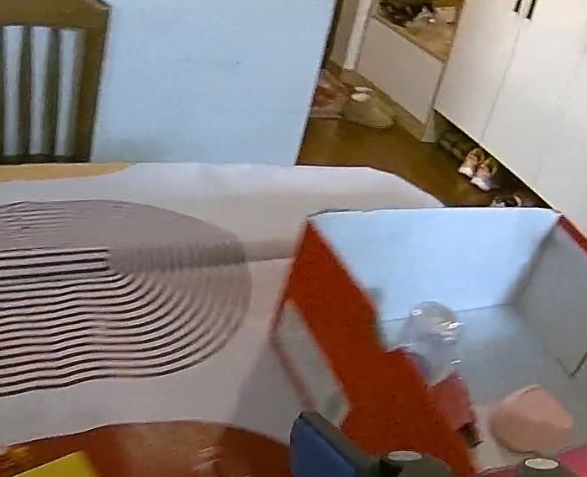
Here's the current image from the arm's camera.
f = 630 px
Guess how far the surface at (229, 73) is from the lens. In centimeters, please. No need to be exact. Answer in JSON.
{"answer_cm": 137}
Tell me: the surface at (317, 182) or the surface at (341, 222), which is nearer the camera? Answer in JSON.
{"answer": "surface at (341, 222)"}
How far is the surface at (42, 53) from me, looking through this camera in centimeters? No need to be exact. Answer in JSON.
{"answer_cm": 113}
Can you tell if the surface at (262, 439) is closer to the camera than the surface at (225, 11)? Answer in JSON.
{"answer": true}
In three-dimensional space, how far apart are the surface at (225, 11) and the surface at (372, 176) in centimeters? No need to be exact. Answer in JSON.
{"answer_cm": 70}
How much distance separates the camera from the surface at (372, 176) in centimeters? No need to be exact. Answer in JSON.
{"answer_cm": 75}
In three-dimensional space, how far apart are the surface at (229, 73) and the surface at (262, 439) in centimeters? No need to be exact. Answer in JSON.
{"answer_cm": 110}
